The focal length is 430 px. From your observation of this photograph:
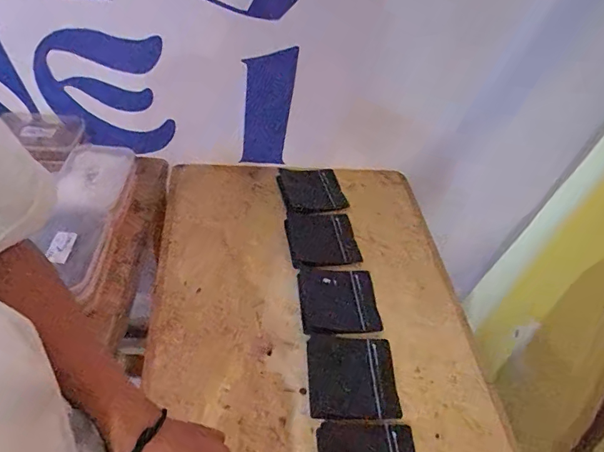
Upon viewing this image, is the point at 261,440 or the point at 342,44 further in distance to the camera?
the point at 342,44

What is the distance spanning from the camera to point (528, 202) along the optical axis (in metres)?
1.488

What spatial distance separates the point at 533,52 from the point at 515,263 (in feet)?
3.047

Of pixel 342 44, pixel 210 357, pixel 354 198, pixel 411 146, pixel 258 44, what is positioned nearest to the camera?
pixel 210 357

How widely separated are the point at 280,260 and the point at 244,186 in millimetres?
217

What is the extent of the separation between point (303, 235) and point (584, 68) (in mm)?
718

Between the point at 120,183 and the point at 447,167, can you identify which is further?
the point at 447,167

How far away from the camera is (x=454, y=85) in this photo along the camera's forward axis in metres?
1.097

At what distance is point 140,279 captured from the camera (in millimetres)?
783

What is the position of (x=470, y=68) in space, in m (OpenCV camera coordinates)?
(0.385, -0.360, 1.000)

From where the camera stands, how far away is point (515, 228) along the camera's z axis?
60.15 inches

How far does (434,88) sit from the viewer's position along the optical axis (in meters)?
1.137

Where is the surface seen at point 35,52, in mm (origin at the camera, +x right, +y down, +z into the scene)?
(-515, -335, 809)

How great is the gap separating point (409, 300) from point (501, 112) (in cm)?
64.9

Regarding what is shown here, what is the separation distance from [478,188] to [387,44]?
69.6 cm

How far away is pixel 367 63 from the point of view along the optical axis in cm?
117.2

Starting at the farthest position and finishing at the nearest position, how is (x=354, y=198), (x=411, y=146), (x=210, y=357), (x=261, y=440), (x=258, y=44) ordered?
(x=411, y=146) > (x=354, y=198) > (x=258, y=44) > (x=210, y=357) > (x=261, y=440)

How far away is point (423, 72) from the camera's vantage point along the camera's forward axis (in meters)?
1.076

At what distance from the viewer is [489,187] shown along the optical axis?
147.5 centimetres

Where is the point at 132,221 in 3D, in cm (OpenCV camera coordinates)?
(-35.1, -1.0, 87.0)

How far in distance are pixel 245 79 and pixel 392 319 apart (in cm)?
55.0

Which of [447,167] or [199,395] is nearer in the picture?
[199,395]

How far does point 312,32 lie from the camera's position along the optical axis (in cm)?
111.8
